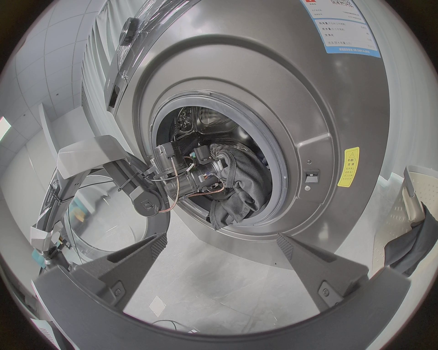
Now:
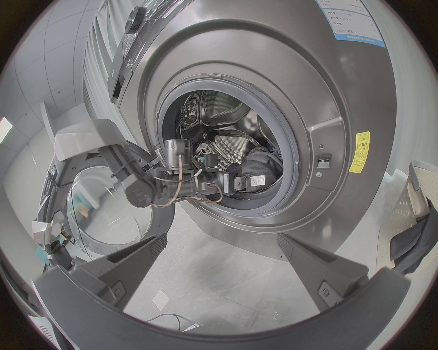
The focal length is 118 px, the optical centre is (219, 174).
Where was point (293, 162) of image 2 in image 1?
[281, 177]
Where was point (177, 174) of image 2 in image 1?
moved
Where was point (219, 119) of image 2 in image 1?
[214, 128]
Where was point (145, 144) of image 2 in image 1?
[141, 153]
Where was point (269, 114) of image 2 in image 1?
[257, 132]
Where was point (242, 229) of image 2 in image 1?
[236, 237]
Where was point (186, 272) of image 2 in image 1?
[182, 279]
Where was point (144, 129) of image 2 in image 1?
[139, 139]
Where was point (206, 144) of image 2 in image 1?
[201, 152]
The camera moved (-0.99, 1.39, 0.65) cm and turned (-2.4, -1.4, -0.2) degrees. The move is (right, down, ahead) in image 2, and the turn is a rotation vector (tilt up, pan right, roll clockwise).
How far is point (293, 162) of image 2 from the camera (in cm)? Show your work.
Match in image 1: (281, 177)
Lens distortion: too large to triangulate
Depth by eye ≈ 14.7 cm
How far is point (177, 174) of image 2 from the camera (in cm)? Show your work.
Match in image 1: it moved, so can't triangulate
Depth by eye ≈ 20.8 cm
